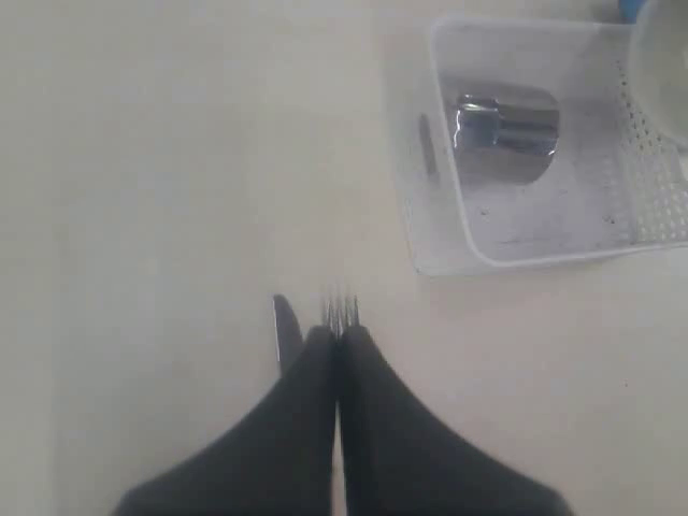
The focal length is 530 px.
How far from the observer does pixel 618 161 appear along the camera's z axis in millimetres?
447

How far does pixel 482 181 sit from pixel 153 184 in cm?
23.3

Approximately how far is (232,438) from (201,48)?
33.8 centimetres

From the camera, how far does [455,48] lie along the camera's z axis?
36.8cm

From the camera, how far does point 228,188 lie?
0.340 metres

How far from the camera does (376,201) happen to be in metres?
0.369

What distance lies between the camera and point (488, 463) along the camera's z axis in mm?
62

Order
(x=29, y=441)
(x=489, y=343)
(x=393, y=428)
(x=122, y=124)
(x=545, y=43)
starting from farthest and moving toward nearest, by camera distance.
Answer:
1. (x=545, y=43)
2. (x=489, y=343)
3. (x=122, y=124)
4. (x=29, y=441)
5. (x=393, y=428)

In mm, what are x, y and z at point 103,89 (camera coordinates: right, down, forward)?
(-149, -90, 333)

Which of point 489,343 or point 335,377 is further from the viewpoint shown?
point 489,343

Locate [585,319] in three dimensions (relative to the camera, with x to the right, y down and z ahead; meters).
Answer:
(0.179, 0.063, 0.395)

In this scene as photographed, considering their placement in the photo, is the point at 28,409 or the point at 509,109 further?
the point at 509,109

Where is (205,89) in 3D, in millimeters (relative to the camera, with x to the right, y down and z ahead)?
(-91, -96, 354)

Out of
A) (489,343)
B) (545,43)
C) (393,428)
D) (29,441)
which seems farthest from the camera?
(545,43)

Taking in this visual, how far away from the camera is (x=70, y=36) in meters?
0.336

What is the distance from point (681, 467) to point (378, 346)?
0.808 ft

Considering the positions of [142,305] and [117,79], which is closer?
[142,305]

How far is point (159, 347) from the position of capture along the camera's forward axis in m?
0.303

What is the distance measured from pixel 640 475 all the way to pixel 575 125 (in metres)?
0.270

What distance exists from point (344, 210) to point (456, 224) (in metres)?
0.082

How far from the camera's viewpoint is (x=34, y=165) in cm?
31.0

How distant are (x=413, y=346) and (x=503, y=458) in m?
0.092

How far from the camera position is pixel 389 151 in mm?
383
